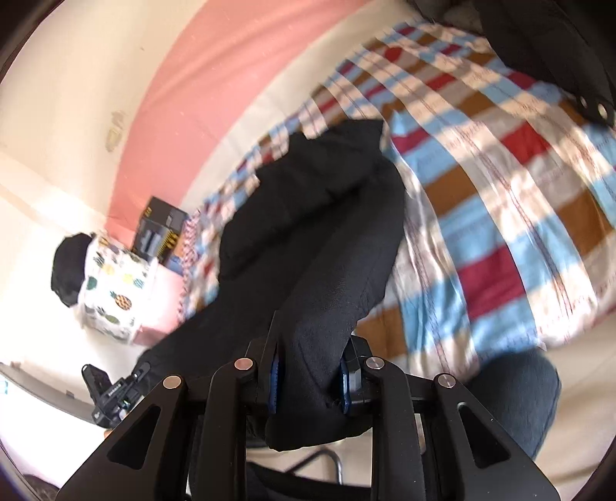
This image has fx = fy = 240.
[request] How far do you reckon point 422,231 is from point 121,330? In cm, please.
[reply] 128.1
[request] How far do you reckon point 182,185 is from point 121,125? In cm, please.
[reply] 50.2
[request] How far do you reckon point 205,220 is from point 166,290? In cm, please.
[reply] 40.8
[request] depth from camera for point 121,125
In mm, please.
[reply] 756
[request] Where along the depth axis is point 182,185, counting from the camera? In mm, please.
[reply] 1134
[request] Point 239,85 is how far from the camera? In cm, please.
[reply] 73.8
